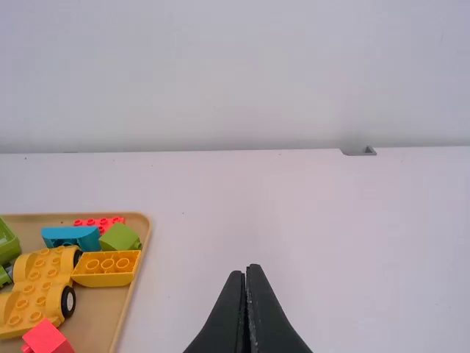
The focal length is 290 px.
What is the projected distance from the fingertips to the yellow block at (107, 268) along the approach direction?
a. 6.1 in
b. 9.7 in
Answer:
a. 6.1 in
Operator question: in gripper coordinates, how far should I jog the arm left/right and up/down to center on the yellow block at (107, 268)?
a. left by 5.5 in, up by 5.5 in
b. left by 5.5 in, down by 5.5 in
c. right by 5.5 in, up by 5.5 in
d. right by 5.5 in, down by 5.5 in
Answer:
b. left by 5.5 in, down by 5.5 in
